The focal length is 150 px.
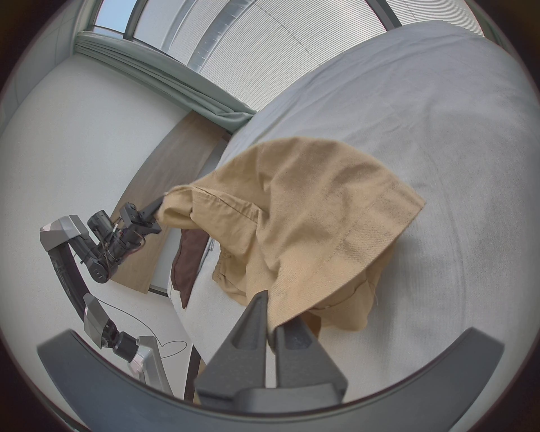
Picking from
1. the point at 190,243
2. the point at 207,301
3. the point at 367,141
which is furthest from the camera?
the point at 190,243

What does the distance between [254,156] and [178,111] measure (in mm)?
1476

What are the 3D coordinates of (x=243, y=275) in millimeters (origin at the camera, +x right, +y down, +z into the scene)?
(-47, 106, 248)

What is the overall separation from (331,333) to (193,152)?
4.290 feet

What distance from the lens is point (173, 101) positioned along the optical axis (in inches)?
38.76

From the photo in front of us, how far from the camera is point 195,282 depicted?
16.76 inches

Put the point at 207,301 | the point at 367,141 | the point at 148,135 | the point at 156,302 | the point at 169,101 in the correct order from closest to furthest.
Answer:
1. the point at 367,141
2. the point at 207,301
3. the point at 156,302
4. the point at 148,135
5. the point at 169,101

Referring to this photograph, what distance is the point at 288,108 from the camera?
1.724 ft

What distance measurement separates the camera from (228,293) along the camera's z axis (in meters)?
0.27

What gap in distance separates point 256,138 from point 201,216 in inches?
19.10

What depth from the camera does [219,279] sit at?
30.3 centimetres

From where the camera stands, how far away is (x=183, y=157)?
38.38 inches

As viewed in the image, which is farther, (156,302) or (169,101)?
(169,101)

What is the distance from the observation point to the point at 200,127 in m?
1.10

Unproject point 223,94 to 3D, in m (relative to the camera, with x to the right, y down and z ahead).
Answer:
(-0.371, -0.980, 0.931)

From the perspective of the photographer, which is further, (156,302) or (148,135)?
(148,135)

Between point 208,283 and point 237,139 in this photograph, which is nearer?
point 208,283

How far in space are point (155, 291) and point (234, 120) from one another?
1.39 meters

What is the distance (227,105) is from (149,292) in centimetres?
148.7

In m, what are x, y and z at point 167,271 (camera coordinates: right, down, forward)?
(-0.658, 0.357, 0.780)

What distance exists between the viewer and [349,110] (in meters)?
0.24

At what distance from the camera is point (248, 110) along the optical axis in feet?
3.50

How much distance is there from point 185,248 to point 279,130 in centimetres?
55.2
